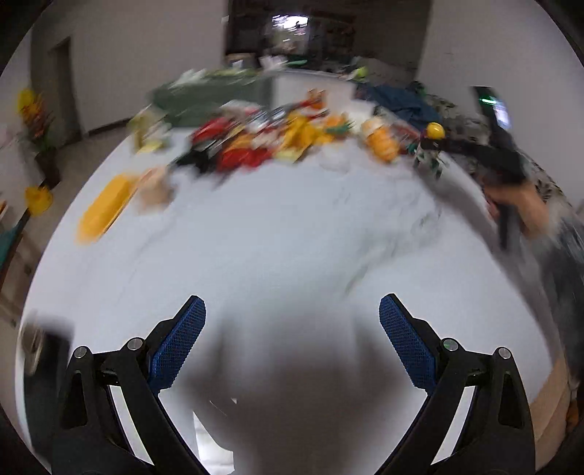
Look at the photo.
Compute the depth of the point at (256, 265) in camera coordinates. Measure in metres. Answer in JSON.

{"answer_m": 0.189}

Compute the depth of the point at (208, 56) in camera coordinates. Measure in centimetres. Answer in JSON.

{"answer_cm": 200.9}

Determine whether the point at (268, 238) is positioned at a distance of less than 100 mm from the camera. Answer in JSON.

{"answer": false}

